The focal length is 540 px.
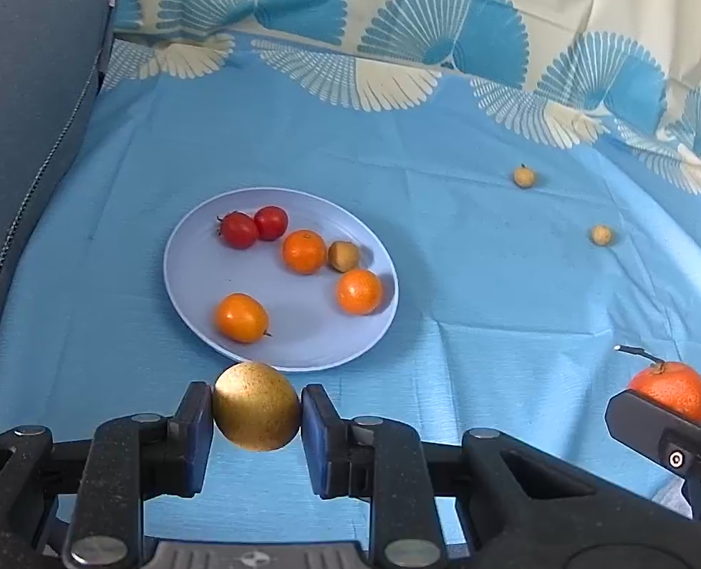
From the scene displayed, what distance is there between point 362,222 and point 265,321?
17.7 centimetres

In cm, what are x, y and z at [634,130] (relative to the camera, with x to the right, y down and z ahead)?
(49.9, -25.4, 80.0)

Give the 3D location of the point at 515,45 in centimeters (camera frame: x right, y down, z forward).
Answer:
(26.7, -36.0, 73.8)

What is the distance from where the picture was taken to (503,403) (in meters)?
0.43

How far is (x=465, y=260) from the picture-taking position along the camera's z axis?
532mm

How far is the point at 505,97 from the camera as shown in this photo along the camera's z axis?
28.68 inches

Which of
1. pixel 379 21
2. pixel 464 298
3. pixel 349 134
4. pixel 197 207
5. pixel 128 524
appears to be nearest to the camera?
pixel 128 524

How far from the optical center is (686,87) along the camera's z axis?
0.78 metres

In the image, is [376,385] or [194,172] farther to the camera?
[194,172]

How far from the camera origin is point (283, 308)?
0.44 meters

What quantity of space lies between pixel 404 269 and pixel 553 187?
28.4 cm

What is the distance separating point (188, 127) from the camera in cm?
55.6

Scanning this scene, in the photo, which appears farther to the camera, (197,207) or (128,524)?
(197,207)

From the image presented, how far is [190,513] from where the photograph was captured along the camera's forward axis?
31.6 cm

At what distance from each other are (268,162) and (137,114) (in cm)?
15.7

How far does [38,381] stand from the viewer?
31.9 cm

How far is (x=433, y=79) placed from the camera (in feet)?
2.31

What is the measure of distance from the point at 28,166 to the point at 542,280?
0.51 meters

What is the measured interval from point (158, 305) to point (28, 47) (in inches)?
10.95

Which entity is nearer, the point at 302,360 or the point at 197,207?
the point at 302,360

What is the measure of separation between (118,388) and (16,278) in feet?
0.40

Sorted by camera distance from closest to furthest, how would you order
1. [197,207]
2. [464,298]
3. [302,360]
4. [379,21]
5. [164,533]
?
1. [164,533]
2. [302,360]
3. [197,207]
4. [464,298]
5. [379,21]

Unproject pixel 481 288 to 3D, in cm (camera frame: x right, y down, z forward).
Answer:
(12.9, 0.5, 51.2)
